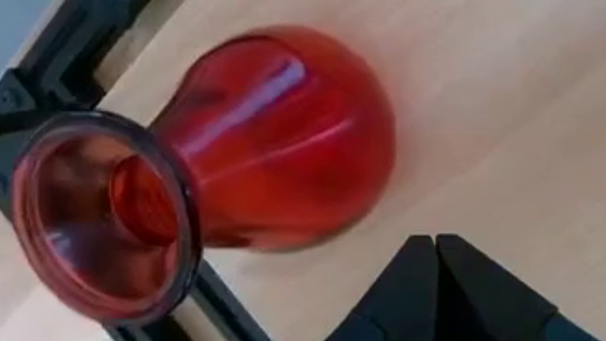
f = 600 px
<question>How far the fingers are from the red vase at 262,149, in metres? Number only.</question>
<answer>0.061</answer>
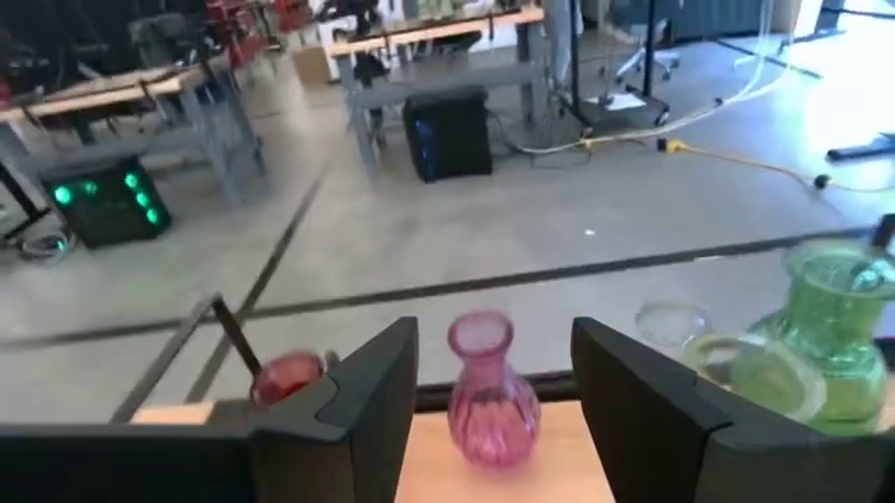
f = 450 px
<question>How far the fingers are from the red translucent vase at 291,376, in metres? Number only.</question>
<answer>0.191</answer>
